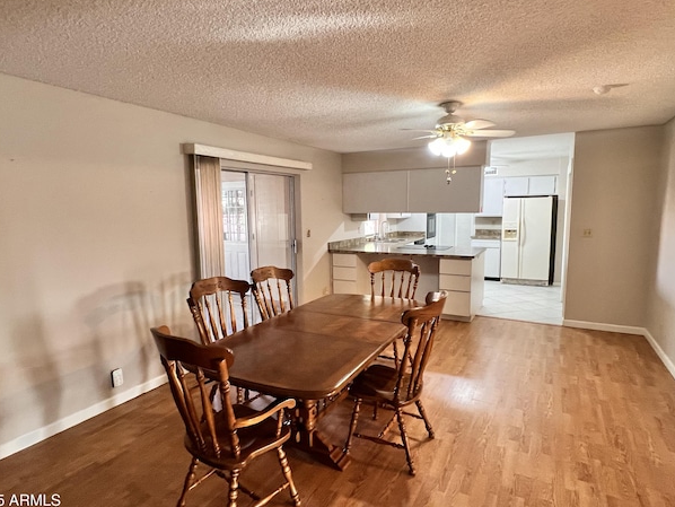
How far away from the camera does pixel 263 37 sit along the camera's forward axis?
5.86ft

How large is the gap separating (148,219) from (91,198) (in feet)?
1.42

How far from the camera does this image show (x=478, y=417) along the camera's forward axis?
2.62 meters

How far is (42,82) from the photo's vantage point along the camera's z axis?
2296 mm

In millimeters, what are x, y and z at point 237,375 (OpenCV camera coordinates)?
(-432, 527, 1699)

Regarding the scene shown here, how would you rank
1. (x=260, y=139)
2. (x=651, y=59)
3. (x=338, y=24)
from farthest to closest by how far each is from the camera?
(x=260, y=139), (x=651, y=59), (x=338, y=24)

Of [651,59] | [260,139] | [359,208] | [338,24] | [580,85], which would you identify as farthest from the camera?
[359,208]

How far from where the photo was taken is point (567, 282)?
4.43 metres

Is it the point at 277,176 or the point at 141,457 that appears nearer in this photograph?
the point at 141,457

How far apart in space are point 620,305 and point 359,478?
146 inches

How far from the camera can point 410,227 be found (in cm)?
738

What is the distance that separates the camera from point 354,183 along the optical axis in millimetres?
5503

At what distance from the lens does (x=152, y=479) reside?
206cm

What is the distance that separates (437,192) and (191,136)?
10.1ft

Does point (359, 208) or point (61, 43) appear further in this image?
point (359, 208)

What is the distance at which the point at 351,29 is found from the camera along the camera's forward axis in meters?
1.73

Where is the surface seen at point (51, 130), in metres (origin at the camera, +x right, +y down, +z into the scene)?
(-1.72, -0.74, 2.35)

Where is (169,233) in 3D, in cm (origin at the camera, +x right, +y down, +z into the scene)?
(-133, -16, 312)

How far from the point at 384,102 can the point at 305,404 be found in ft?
7.02

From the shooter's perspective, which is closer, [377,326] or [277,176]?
[377,326]

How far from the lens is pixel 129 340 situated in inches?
113

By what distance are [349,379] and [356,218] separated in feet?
14.2

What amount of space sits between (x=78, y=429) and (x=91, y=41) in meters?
2.29
